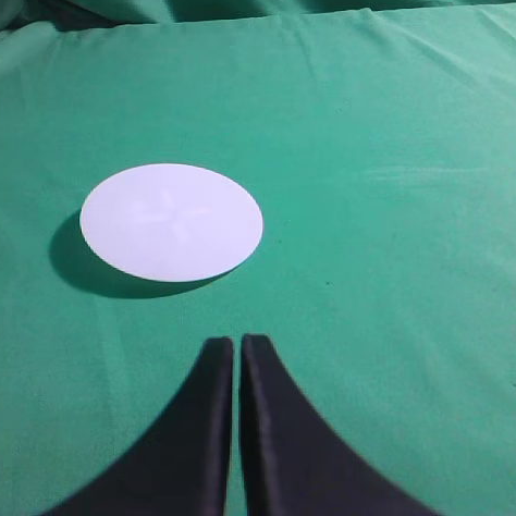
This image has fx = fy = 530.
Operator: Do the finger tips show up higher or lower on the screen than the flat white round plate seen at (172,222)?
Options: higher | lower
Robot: lower
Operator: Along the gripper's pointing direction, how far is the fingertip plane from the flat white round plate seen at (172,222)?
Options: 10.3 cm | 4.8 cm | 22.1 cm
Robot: 22.1 cm
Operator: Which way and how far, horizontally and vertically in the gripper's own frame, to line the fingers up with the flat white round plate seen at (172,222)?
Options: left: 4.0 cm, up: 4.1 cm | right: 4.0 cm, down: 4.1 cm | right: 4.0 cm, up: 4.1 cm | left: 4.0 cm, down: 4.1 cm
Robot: left: 4.0 cm, down: 4.1 cm
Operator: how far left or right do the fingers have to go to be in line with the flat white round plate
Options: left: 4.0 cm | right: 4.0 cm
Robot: left: 4.0 cm
